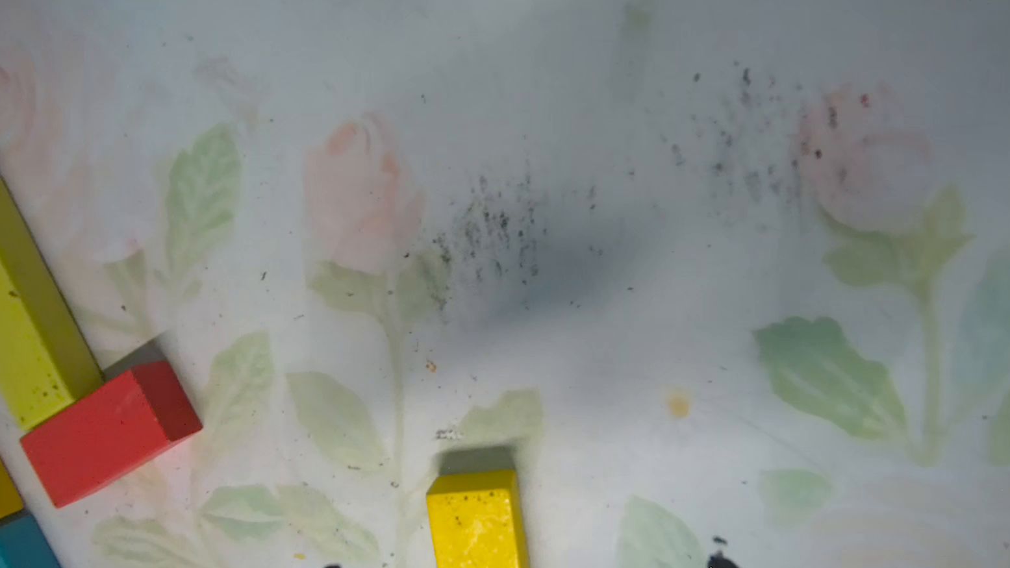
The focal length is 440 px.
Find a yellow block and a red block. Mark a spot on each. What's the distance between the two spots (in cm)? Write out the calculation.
Yellow block: at (472, 504), depth ≈ 14.6 cm
Red block: at (113, 431), depth ≈ 16.2 cm
Offset across the image ≈ 13.6 cm
Depth offset = 16.2 − 14.6 = 1.6 cm
Distance = √(offset across the image² + depth offset²) = √(13.6² + 1.6²) = 13.7 cm
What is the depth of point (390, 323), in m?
0.16
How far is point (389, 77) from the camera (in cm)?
14.7
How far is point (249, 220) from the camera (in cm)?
16.0
